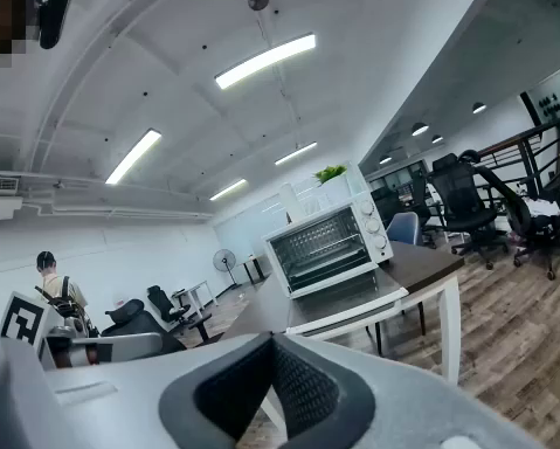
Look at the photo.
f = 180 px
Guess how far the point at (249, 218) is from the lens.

555.4 cm.

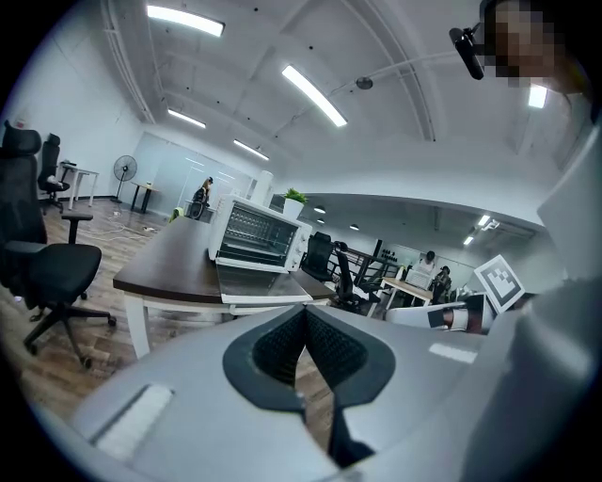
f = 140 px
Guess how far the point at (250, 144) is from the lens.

437.2 cm.

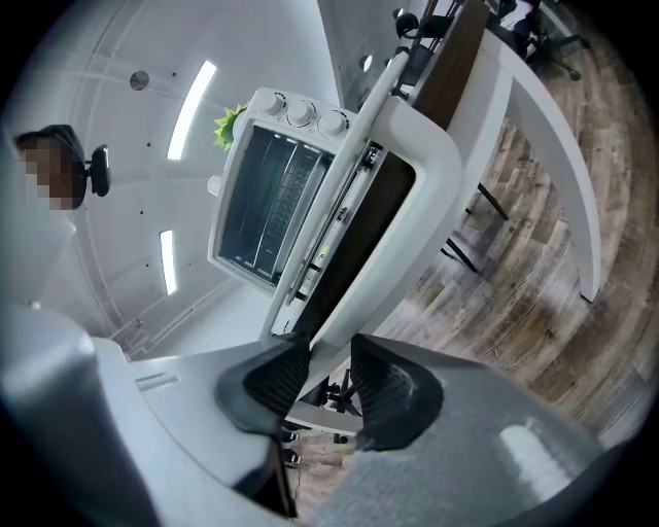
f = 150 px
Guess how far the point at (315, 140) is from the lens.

23.3 cm.

